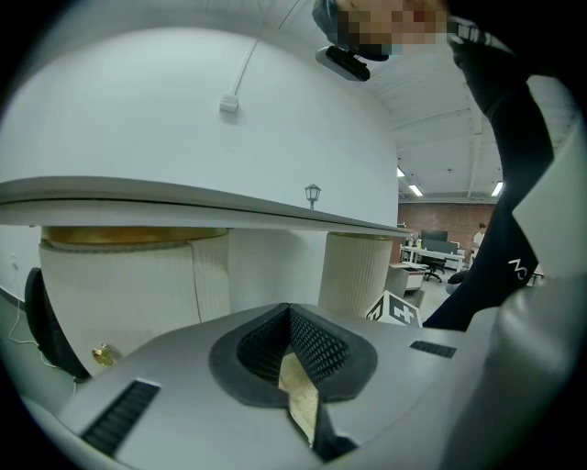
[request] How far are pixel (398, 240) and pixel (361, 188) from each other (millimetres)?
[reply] 942 millimetres
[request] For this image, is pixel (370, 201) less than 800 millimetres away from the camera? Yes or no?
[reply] no
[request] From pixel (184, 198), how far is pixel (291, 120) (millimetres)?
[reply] 893 millimetres
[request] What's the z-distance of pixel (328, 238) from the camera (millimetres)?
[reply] 565 millimetres
